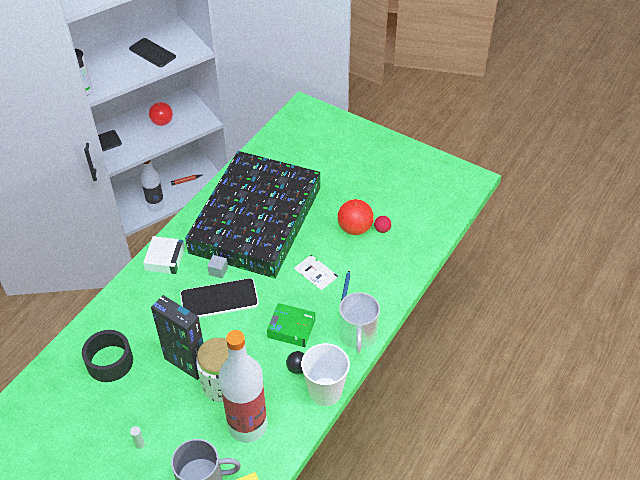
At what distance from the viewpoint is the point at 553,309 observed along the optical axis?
2.686 m

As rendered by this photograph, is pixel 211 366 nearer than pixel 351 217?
Yes

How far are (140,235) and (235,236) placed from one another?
1085mm

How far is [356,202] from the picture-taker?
190.7 cm

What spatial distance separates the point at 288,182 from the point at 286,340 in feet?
1.328

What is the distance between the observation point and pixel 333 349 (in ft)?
5.416

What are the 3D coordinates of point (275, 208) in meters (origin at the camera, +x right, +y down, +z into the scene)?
(-0.100, -0.071, 1.936)

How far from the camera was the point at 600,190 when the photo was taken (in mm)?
3011

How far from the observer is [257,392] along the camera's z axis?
1514 mm

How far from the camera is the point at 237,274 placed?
188.8cm

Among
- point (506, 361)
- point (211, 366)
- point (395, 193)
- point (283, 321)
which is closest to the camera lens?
point (211, 366)

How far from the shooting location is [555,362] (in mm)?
2562

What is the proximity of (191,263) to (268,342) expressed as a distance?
0.898ft

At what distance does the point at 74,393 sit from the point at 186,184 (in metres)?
1.408

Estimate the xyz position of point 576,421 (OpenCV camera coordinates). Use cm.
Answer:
(72.5, 51.3, 243.7)

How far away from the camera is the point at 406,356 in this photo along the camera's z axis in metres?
2.578
